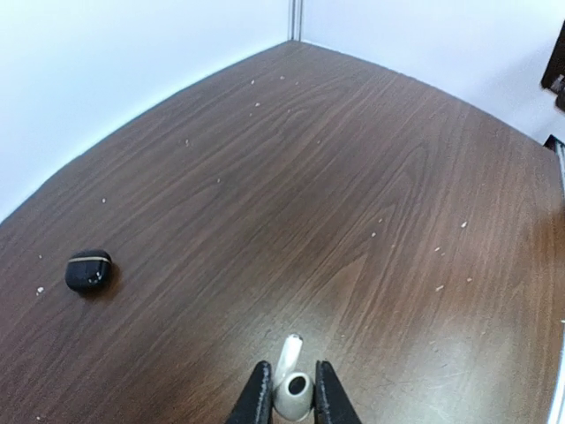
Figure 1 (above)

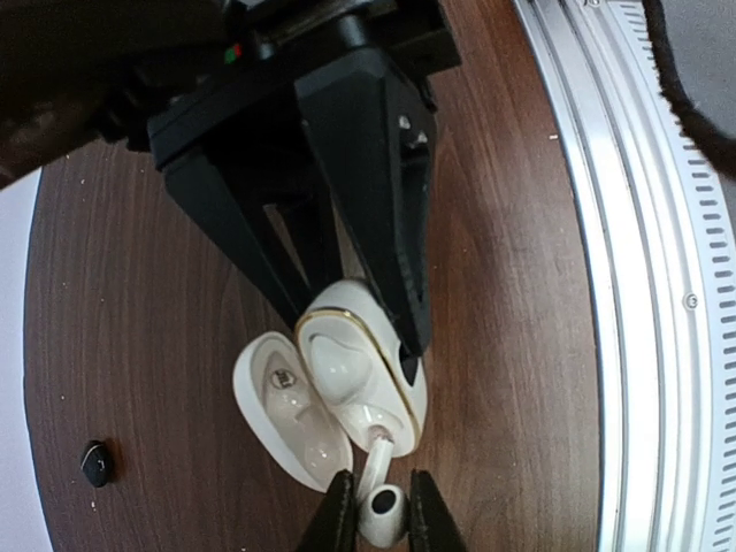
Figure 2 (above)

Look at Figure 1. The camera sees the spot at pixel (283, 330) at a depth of 246 millimeters.
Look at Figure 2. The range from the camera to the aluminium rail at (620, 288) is 227 millimeters.
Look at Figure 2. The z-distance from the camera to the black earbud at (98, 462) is 311 millimeters.
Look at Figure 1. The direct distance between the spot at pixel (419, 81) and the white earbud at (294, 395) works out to 665 millimeters.
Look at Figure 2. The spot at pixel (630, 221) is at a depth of 230 millimeters.
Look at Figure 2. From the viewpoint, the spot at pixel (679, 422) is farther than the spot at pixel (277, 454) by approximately 106 millimeters.
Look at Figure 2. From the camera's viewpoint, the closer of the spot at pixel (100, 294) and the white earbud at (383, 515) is the white earbud at (383, 515).
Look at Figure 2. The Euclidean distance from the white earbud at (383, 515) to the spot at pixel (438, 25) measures 119 millimeters.
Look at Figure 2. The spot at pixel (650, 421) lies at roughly 209 millimeters from the camera.
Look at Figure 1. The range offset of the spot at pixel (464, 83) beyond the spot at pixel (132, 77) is 123 millimeters.
